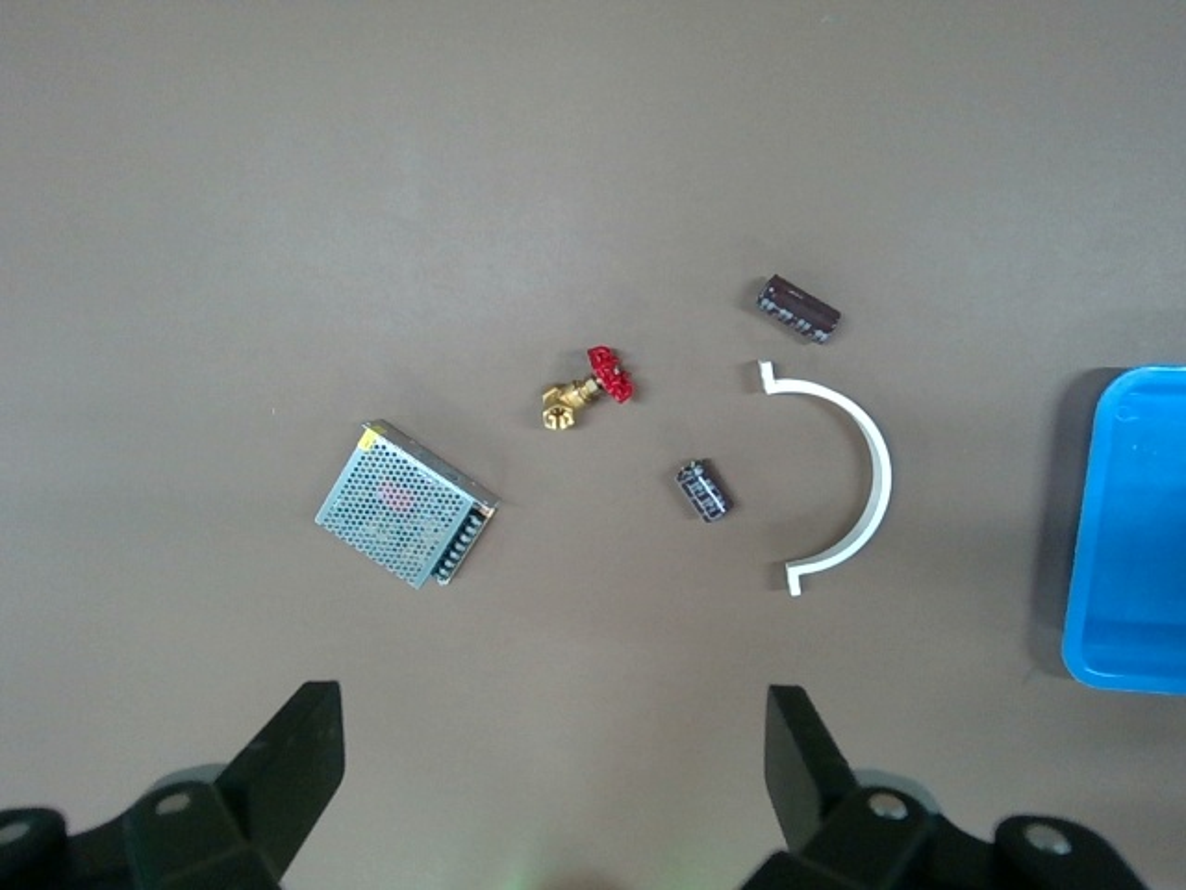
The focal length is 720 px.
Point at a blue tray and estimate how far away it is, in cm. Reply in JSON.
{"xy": [1125, 610], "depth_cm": 59.7}
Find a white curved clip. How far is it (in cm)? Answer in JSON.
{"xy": [858, 536], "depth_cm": 58.7}
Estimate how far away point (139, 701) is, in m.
0.70
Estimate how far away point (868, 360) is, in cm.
58.3
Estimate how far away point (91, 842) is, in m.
0.10
